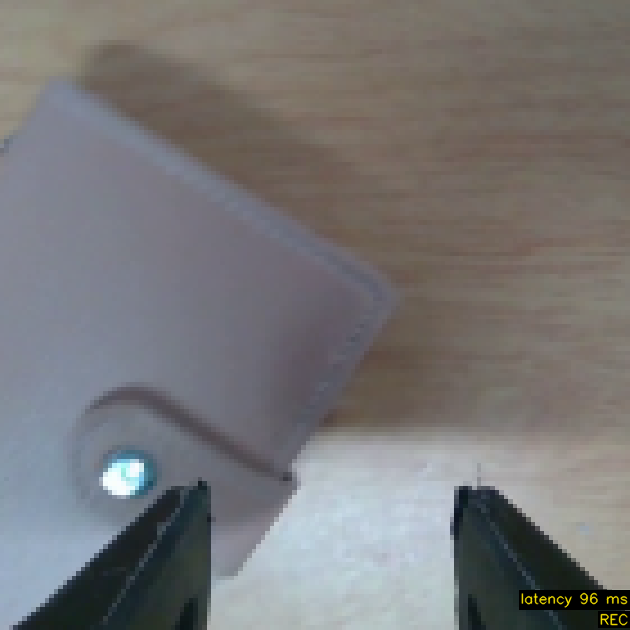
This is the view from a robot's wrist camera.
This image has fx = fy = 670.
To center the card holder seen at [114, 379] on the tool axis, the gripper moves 0.040 meters left and 0.005 meters up.
